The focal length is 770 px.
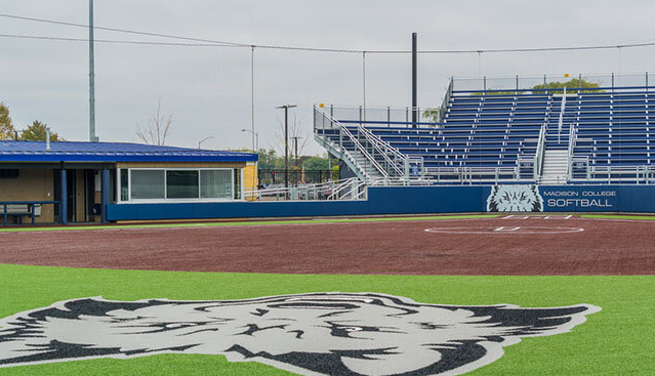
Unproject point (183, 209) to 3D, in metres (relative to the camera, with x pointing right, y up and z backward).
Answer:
(-6.81, -1.02, -37.13)

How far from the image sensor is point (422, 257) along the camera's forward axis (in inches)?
683

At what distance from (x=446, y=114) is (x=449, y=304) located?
45265 mm

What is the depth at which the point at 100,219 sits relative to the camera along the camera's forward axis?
37066mm

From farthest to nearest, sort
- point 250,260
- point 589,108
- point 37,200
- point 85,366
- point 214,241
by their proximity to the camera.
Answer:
point 589,108, point 37,200, point 214,241, point 250,260, point 85,366

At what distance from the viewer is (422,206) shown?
41.3 metres

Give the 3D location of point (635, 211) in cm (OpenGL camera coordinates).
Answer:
(1600, -123, -3952)

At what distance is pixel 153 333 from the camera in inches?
329

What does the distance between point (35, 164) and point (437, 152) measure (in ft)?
81.1

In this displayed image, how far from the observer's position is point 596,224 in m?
29.9

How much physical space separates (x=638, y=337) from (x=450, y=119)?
4664 cm

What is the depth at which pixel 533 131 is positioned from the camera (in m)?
50.6

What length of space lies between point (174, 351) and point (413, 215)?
3369 cm

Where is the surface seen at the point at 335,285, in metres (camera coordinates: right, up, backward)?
(0.14, -1.59, -12.63)

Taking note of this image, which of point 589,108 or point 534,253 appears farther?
point 589,108

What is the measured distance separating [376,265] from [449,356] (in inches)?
345

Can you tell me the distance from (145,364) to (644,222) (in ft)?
93.0

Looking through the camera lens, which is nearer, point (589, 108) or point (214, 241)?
point (214, 241)

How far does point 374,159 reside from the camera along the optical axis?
46300 mm

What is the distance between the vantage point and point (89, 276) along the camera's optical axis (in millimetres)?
14366

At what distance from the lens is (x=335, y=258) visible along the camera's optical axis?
57.3 feet

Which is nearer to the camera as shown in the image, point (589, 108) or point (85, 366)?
point (85, 366)

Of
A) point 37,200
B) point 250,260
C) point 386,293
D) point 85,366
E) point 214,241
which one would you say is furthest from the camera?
point 37,200
